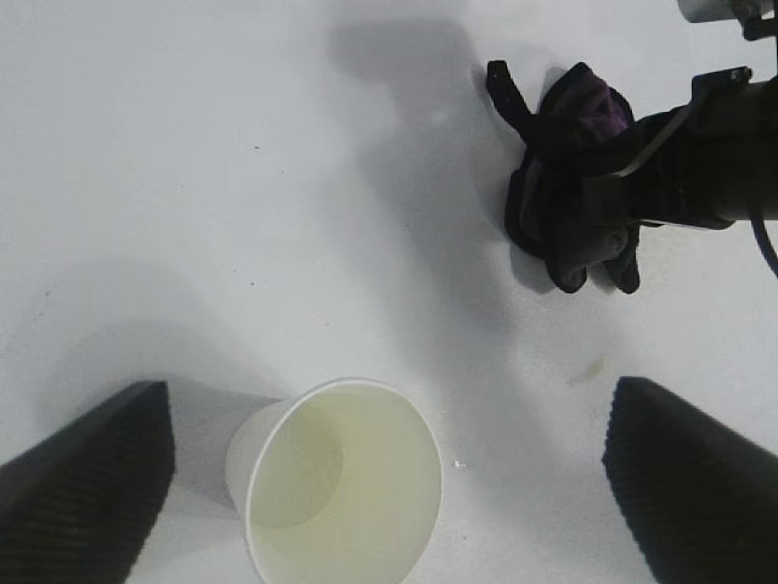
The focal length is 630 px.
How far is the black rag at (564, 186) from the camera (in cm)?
38.0
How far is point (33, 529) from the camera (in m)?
0.08
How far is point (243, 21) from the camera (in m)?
0.30
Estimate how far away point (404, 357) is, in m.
0.31
